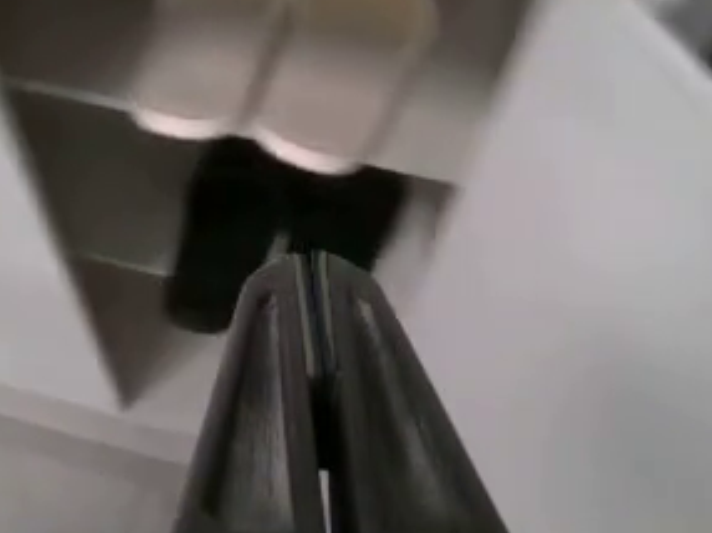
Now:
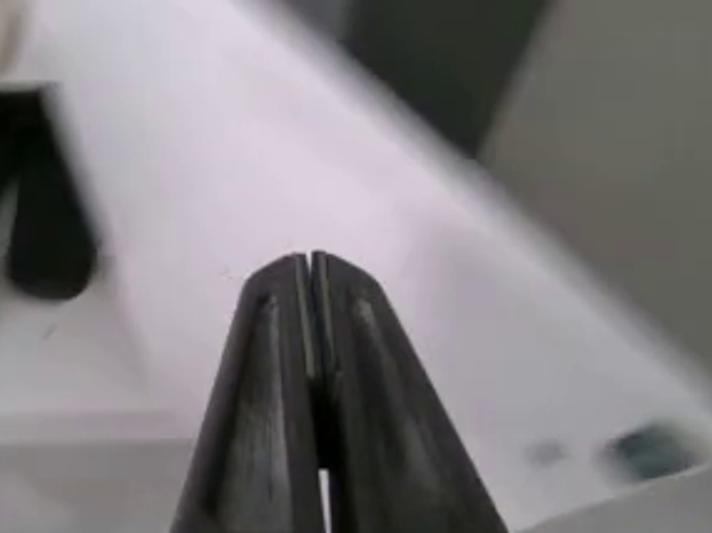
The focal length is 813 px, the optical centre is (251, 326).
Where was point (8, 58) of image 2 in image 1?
[377, 146]
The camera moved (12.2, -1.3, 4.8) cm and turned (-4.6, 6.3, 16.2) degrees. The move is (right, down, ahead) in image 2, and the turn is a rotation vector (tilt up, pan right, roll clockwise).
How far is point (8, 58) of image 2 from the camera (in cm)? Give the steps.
Match in image 1: (377, 146)
Lens distortion: small
Corrected for the turn = (377, 146) rotated by (4.6, -6.3, -16.2) degrees = (224, 62)
Parallax in x = 224 - 8 = 216 px
Pixels from centre = 224 - 251 = -27 px
Depth = (focal length × move right - pixels from centre × move ahead) / parallax = (813 × 12.2 - (-27) × 4.8) / 216 = (9918.6 - (-129.6)) / 216 = 10048.2 / 216 = 46.5 cm
